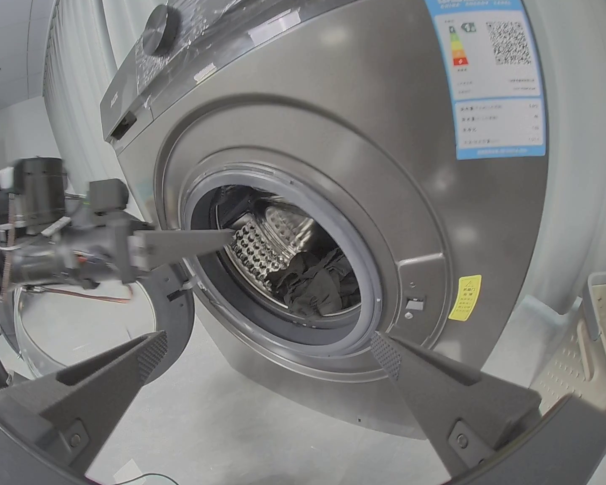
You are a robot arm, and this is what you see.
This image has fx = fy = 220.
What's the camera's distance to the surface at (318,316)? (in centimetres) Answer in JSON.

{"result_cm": 40.2}

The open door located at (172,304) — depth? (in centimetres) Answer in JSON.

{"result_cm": 37.7}

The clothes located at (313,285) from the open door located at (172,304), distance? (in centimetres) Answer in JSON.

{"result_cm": 28.0}

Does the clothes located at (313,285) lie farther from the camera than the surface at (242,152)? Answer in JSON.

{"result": true}

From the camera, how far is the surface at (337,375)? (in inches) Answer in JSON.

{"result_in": 13.9}

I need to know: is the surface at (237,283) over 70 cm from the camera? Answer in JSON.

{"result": false}

